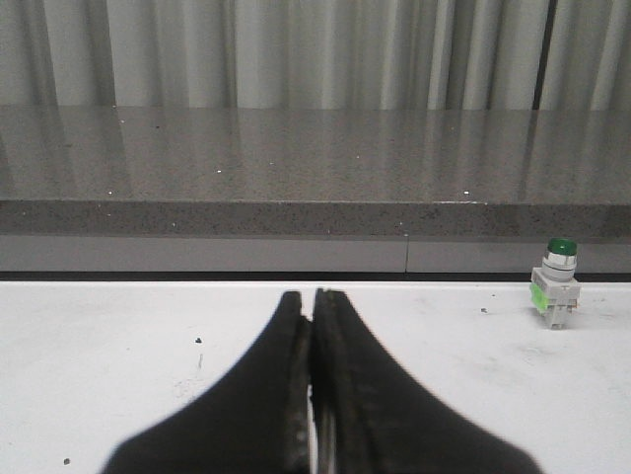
**Not the pixel distance, the real one: how far is point [283, 414] from point [69, 402] in inches? Answer in JSON.**
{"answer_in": 14}

**Which is further into the scene, point [549, 258] or point [371, 222]? Answer in JSON.**
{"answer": "point [371, 222]"}

**Say the depth of point [171, 361]. (Unit: inches) Answer in JSON.**
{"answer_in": 16}

**Guess how far point [271, 332] is from the lens. (Unit: inches) Answer in JSON.**
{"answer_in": 4}

**Can you tell me which is farther away, point [283, 414] or point [571, 77]? Answer in JSON.**
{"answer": "point [571, 77]"}

**Estimate how far from the lens point [69, 402] is. (Unit: inches) Answer in JSON.**
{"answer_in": 14}

**I want to know how far point [371, 222] is from point [549, 258]. (Unit: inches) Answer in JSON.**
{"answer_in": 7}

